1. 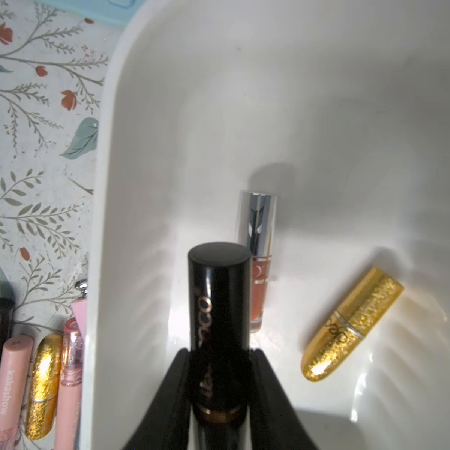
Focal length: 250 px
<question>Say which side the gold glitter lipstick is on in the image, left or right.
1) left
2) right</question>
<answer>2</answer>
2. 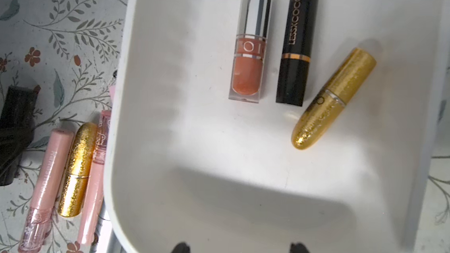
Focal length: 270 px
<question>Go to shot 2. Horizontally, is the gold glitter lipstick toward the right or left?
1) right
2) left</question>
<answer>1</answer>
